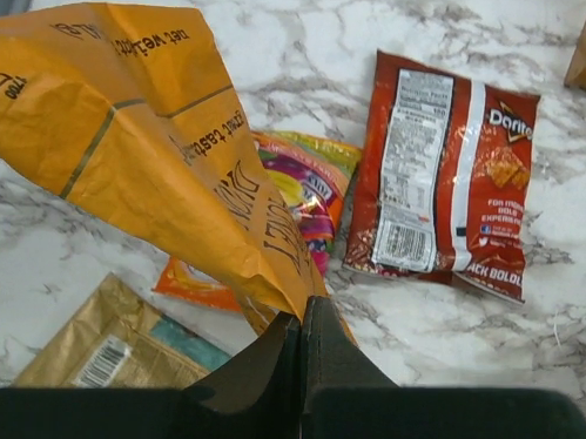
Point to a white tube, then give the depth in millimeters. Can't see any white tube
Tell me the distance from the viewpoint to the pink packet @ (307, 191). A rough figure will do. 393 millimeters
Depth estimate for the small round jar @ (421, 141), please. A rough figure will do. Small round jar not visible
